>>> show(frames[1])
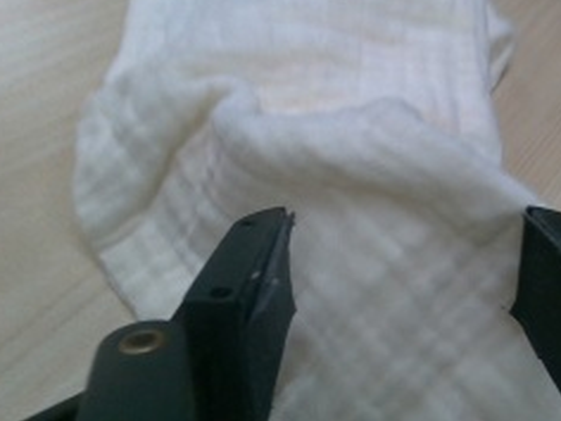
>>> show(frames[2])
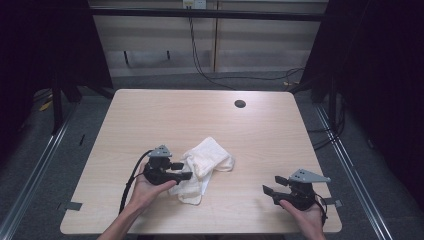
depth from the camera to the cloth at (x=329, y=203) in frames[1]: 107 millimetres
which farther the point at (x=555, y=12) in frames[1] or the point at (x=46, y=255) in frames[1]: The point at (x=555, y=12) in frames[1]
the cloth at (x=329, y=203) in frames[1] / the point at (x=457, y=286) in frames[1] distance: 31 millimetres
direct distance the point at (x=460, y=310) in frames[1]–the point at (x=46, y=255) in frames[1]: 106 millimetres
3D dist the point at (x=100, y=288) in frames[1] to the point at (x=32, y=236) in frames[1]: 26 millimetres
